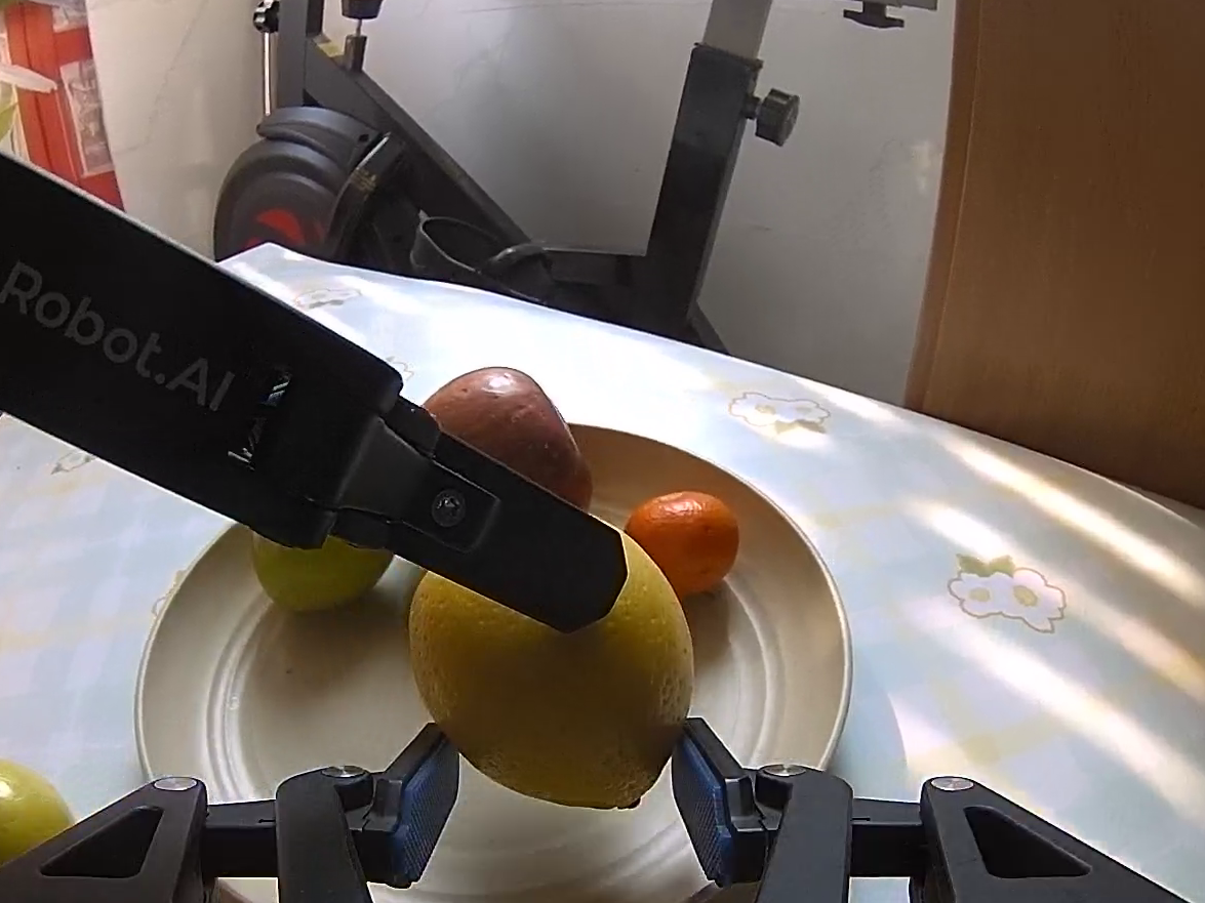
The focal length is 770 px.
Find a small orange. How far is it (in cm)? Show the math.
Position in the image: (688, 530)
Edges: (658, 496), (724, 576)
Size in the image = √((724 - 658)² + (576 - 496)²) = 104 px
Physical size ≈ 3.0 cm
Depth = focal length × physical size / size in the image = 770 × 3.0 / 104 = 22.2 cm
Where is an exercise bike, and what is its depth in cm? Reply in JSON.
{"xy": [346, 178], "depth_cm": 85.3}
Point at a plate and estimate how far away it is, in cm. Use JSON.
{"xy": [254, 692], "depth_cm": 21.3}
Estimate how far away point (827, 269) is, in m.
0.913
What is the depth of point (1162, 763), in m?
0.173
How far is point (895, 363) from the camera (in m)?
0.936
